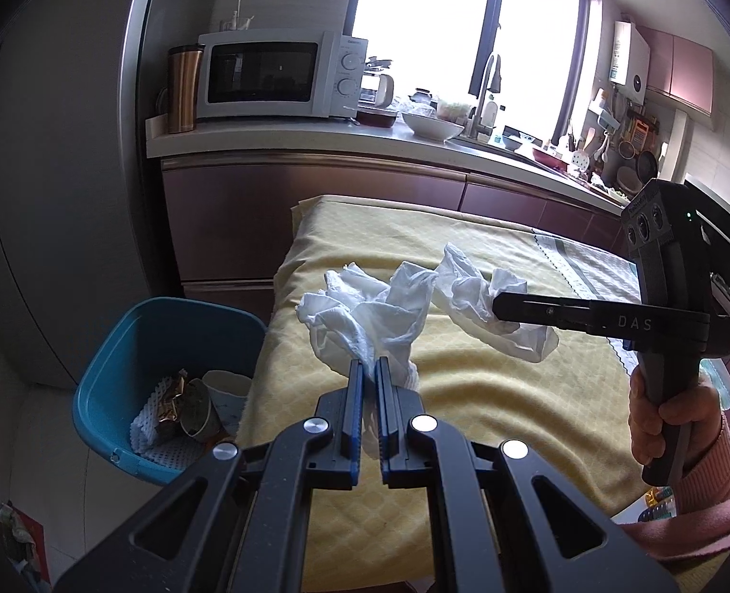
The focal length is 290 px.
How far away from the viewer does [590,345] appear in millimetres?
265

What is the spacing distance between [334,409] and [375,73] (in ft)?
3.66

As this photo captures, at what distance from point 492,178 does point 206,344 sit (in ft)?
2.46

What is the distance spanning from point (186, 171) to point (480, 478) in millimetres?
663

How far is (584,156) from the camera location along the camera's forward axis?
3.901 feet

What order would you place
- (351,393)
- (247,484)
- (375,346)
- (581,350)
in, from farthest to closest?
(581,350) > (375,346) > (351,393) > (247,484)

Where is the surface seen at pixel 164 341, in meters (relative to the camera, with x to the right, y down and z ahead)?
(-0.250, 0.057, 0.301)

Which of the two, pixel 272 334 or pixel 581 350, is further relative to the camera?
pixel 581 350

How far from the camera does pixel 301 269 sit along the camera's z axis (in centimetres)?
28.3

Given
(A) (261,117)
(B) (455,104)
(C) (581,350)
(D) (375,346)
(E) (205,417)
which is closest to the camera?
(D) (375,346)

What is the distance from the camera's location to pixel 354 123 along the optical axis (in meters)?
0.70

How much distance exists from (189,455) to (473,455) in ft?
1.14

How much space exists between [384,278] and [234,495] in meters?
0.25

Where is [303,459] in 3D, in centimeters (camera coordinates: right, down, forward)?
(-1.6, 4.3, 6.7)

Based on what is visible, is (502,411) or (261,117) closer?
(502,411)

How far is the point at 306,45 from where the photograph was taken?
505 millimetres

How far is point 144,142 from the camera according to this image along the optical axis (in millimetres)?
413

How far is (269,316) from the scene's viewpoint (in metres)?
0.79

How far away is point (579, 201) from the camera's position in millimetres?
811

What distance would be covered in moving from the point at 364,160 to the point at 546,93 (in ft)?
4.81

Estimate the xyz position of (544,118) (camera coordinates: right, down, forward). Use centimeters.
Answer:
(104.6, -103.5, 124.2)

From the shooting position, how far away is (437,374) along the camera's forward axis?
0.21 meters

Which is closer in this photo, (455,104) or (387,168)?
(387,168)
